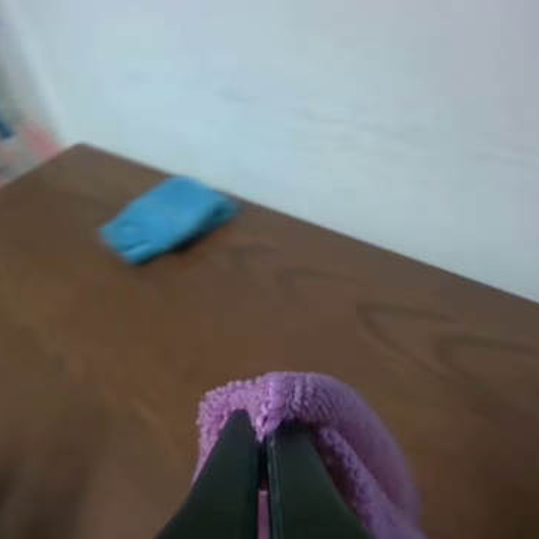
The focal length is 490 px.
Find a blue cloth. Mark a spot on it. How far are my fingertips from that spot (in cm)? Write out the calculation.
Where the fingertips would meet: pixel (255, 445), depth ≈ 9.5 cm
Blue cloth: pixel (181, 208), depth ≈ 68.7 cm
Ahead = object depth − fingertip depth = 68.7 − 9.5 = 59.2 cm
Right of the fingertips ≈ -10.4 cm
Down from the fingertips ≈ -11.7 cm
Straight-line distance = √(ahead² + right² + down²) = √(59.2² + (-10.4)² + (-11.7)²) = 61.2 cm
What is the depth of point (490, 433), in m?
0.424
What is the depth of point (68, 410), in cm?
51.3
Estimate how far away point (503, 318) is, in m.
0.512
